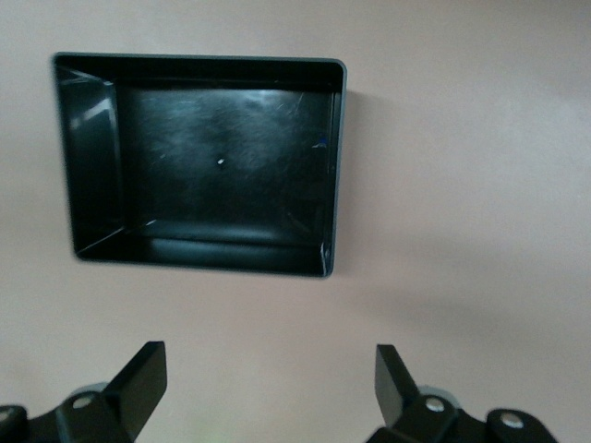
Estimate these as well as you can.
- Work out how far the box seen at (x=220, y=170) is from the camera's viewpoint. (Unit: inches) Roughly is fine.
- Depth: 20 inches.
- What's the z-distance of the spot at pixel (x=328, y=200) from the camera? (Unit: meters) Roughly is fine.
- Roughly 0.50 meters.
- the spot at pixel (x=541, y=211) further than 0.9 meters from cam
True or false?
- False.
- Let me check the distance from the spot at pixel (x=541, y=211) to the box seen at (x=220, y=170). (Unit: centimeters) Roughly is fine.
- Estimated: 45 centimeters.
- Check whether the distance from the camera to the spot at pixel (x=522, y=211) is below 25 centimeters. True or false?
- False.
